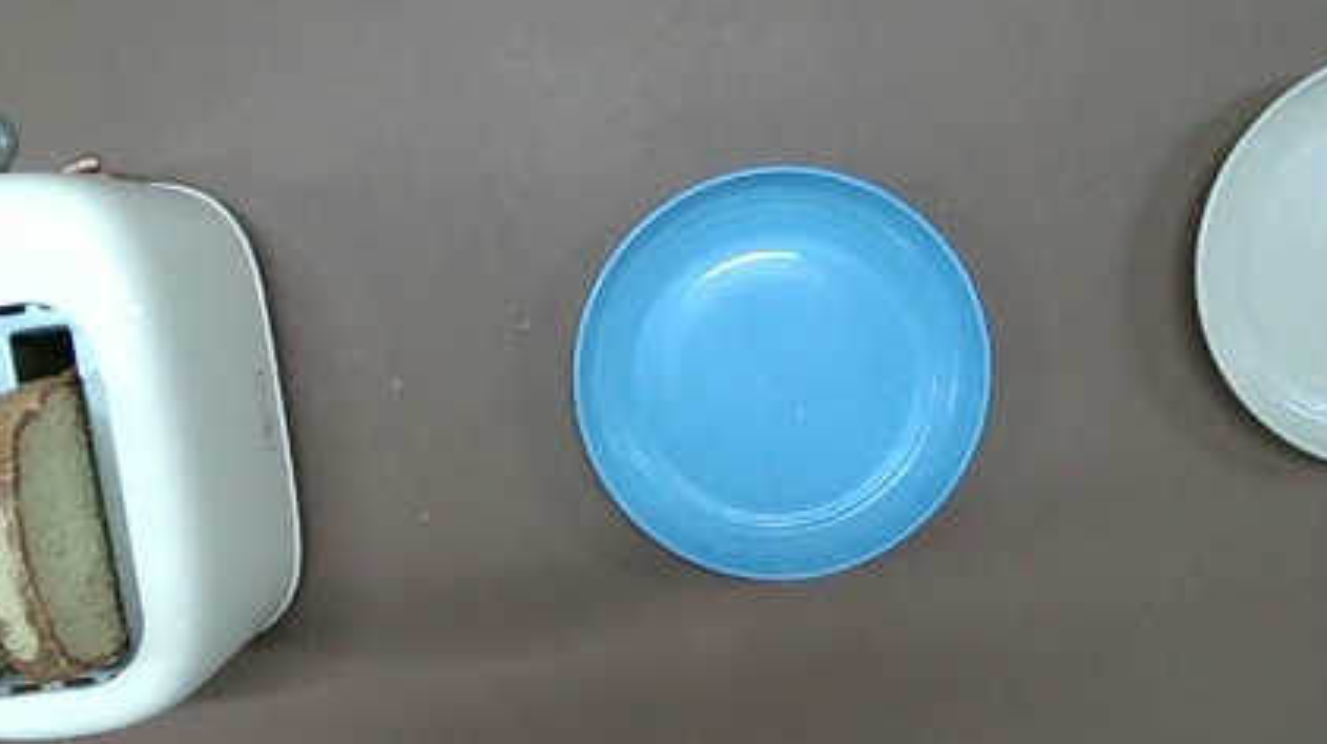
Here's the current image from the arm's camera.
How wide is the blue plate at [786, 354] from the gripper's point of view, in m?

My estimate is 0.198 metres.

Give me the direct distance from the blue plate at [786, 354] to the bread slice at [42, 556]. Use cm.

Estimated: 35.4 centimetres.

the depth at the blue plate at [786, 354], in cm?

Roughly 60.2 centimetres from the viewpoint.

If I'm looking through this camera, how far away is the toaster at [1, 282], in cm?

Around 45.8 centimetres.

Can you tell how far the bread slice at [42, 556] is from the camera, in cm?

It's about 42.0 centimetres away.

